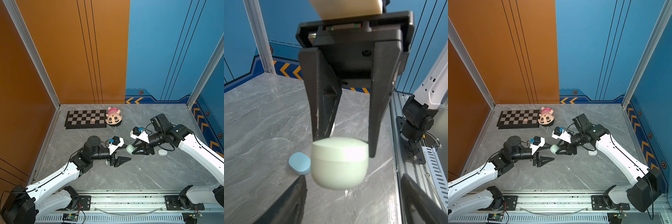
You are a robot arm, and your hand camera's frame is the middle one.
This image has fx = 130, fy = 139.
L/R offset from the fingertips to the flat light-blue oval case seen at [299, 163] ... 13.3 centimetres left
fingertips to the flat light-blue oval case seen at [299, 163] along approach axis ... 16.4 centimetres
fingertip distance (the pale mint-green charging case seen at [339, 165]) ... 3.2 centimetres
